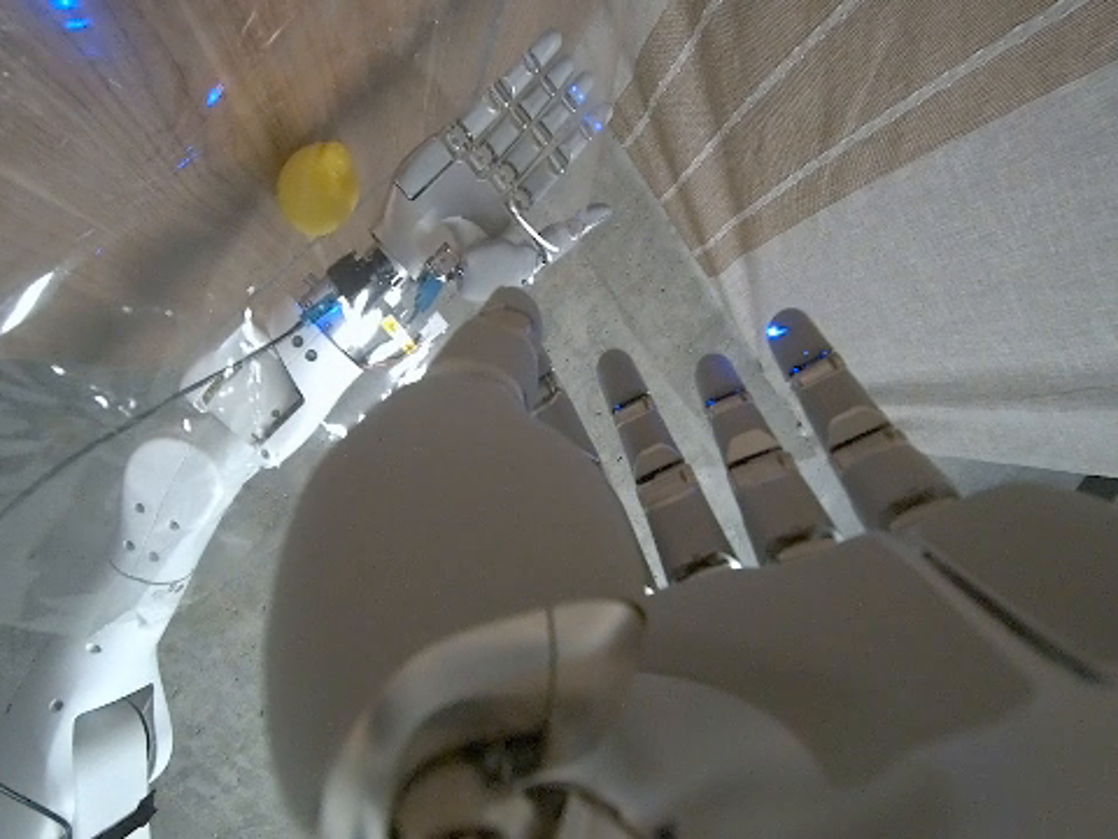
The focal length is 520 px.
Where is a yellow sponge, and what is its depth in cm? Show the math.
Location: (315, 178)
Edge pixels: (279, 202), (354, 177)
Size in the image = √((354 − 279)² + (202 − 177)²) = 79 px
Actual size ≈ 6.2 cm
Distance = focal length × actual size / size in the image = 520 × 6.2 / 79 = 40.8 cm
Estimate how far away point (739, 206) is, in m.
0.758
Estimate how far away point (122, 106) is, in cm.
25.2
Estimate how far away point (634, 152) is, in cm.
86.2
